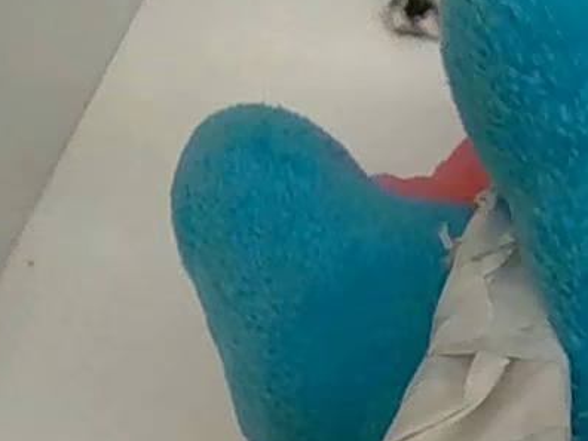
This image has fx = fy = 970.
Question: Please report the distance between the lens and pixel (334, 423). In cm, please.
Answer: 14.0 centimetres

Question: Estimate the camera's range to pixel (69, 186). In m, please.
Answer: 0.377 metres

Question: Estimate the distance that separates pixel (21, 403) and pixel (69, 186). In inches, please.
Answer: 3.9 inches

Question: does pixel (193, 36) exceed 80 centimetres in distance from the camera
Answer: no

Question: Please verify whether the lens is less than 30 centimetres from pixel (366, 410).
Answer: yes

